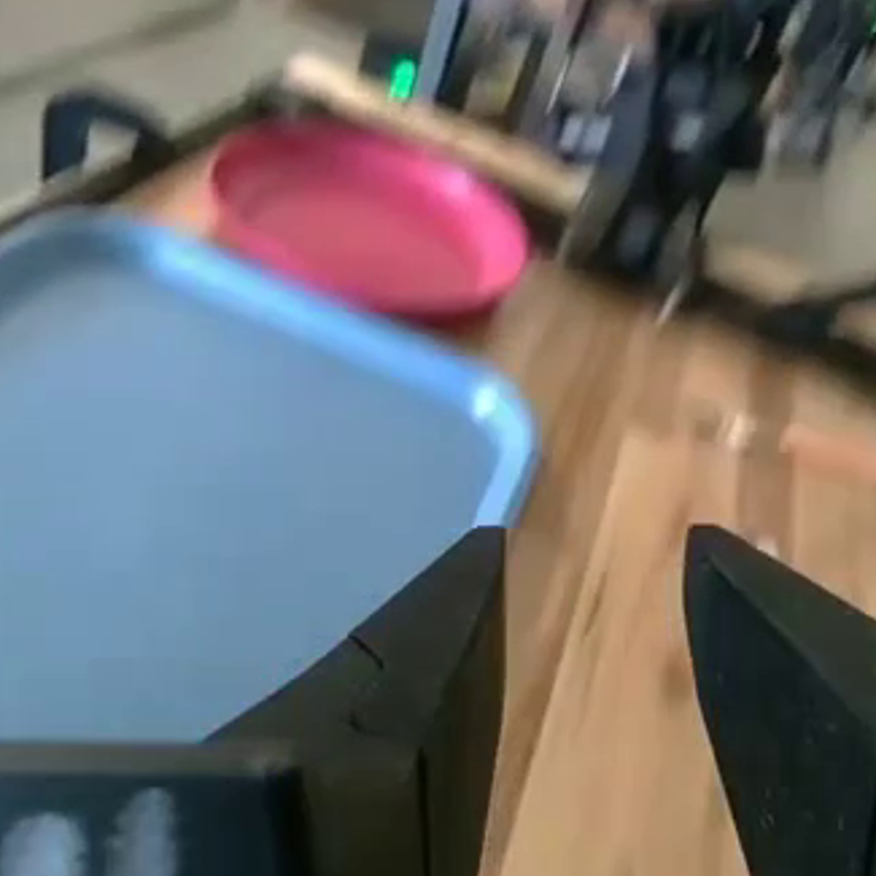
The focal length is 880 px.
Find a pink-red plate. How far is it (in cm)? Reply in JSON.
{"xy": [354, 211], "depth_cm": 73.6}
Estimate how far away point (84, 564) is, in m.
0.410
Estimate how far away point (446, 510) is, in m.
0.513
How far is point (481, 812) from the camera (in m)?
0.087
